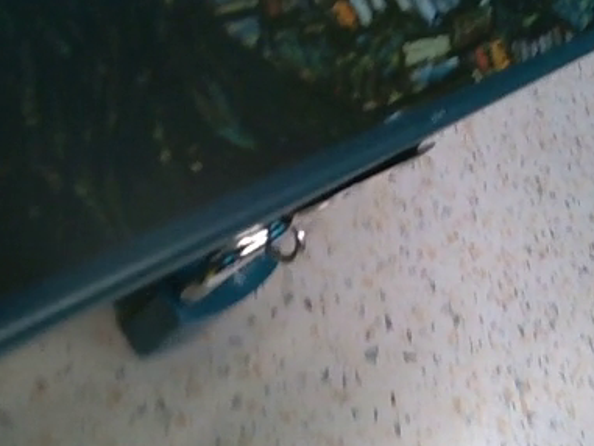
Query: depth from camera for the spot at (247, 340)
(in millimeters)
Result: 130
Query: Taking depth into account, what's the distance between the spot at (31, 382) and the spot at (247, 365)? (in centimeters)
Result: 4.3
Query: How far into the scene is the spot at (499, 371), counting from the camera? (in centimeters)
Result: 16.8
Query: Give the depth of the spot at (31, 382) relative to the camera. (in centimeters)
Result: 10.4
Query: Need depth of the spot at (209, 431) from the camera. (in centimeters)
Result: 11.9
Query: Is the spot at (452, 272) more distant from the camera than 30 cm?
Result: no
